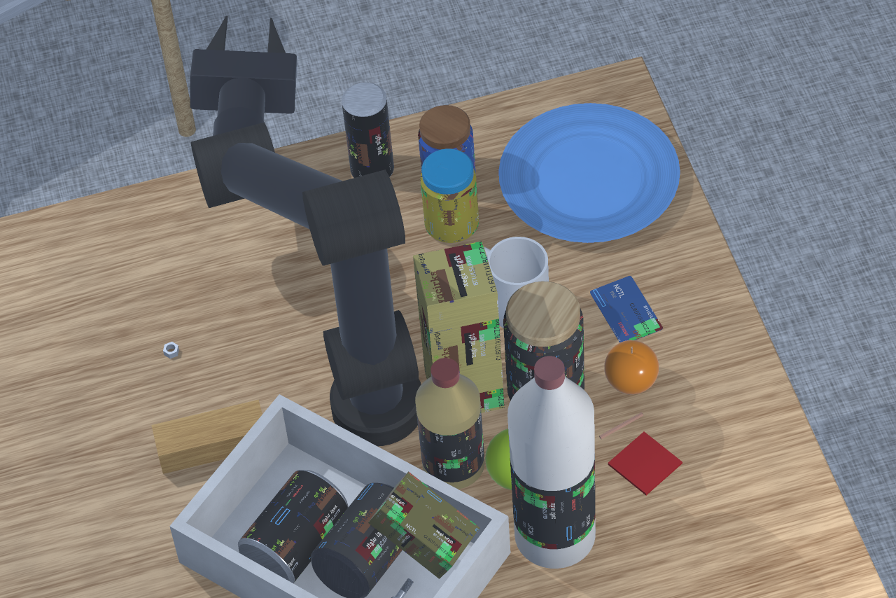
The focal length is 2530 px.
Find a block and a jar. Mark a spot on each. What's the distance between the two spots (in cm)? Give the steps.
Block: at (203, 435), depth ≈ 280.6 cm
Jar: at (449, 195), depth ≈ 292.4 cm
Offset in the image plane ≈ 38.5 cm
Depth offset = 292.4 - 280.6 = 11.8 cm
Distance = √(offset in the image plane² + depth offset²) = √(38.5² + 11.8²) = 40.3 cm
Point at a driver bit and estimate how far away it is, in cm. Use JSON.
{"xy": [621, 426], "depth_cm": 282.3}
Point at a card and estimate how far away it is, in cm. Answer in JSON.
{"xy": [626, 309], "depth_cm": 292.3}
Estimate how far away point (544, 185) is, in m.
3.037
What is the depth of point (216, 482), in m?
2.722
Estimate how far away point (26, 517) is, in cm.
279.7
